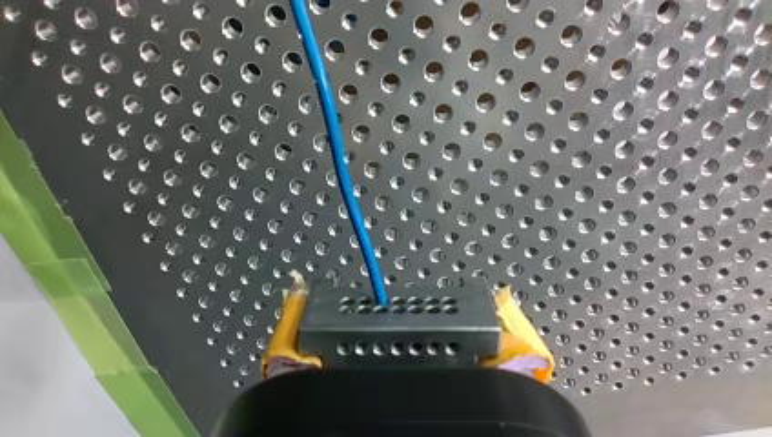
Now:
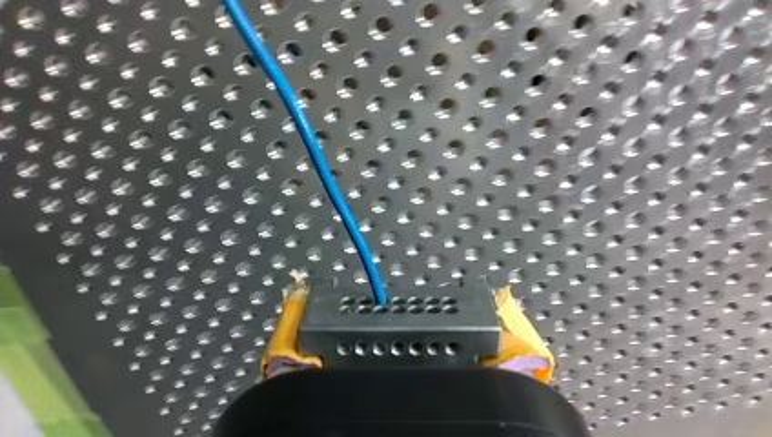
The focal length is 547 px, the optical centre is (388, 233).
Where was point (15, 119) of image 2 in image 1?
[85, 62]
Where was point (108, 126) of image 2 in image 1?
[178, 70]
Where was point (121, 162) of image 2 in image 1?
[190, 108]
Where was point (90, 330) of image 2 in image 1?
[152, 281]
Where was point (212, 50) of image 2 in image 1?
out of view
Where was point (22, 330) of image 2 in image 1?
[84, 281]
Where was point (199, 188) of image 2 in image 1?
[267, 135]
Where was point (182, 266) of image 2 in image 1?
[246, 216]
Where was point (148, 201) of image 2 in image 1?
[215, 149]
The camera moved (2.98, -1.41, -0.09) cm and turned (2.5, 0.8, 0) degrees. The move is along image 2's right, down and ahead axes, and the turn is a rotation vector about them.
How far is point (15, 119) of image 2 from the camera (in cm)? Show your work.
In image 1: (85, 62)
Lens distortion: small
Without the rotation = (85, 62) rotated by (-2.5, -0.8, 0) degrees = (79, 87)
Disparity in x = 79 − 15 = 64 px
Pixels from centre = 79 − 388 = -309 px
Depth = (focal length × move right − pixels from centre × move ahead) / disparity = (547 × 2.98 − (-309) × (-0.09)) / 64 = (1630.06 − 27.81) / 64 = 1602.25 / 64 = 25.0 cm
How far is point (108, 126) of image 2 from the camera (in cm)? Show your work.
In image 1: (178, 70)
Lens distortion: small
Without the rotation = (178, 70) rotated by (-2.5, -0.8, 0) degrees = (172, 95)
Disparity in x = 172 − 108 = 64 px
Pixels from centre = 172 − 388 = -216 px
Depth = (focal length × move right − pixels from centre × move ahead) / disparity = (547 × 2.98 − (-216) × (-0.09)) / 64 = (1630.06 − 19.44) / 64 = 1610.62 / 64 = 25.2 cm
